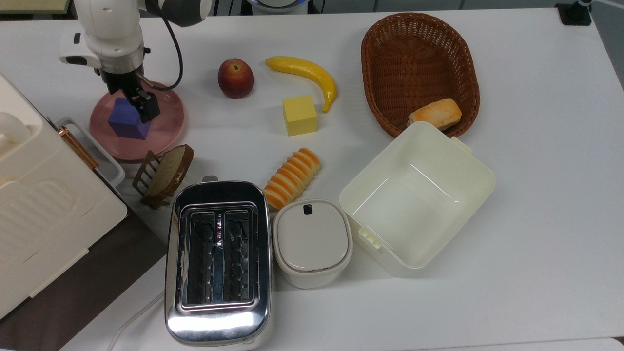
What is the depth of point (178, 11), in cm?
67.5
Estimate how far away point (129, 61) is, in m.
0.709
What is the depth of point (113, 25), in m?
0.625
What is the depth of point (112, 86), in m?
0.771
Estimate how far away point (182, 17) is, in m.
0.683
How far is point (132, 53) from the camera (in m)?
0.699
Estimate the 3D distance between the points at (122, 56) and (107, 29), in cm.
6.5
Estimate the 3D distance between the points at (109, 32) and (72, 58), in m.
0.109
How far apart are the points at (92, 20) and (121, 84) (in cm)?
16.5
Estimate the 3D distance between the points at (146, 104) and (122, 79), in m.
0.063
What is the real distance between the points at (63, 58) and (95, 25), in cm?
11.8
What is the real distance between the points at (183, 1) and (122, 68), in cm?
15.5
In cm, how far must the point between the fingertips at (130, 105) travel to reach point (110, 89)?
4.7
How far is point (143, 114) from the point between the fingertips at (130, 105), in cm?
7.2
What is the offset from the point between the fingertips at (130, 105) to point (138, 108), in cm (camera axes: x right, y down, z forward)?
4.1, 1.5, -6.0
